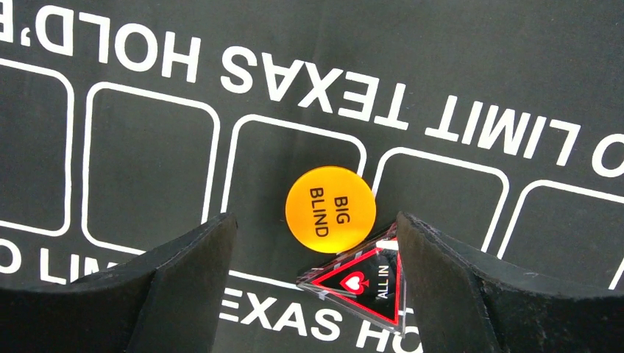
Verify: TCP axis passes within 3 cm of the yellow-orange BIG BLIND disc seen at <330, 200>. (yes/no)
yes
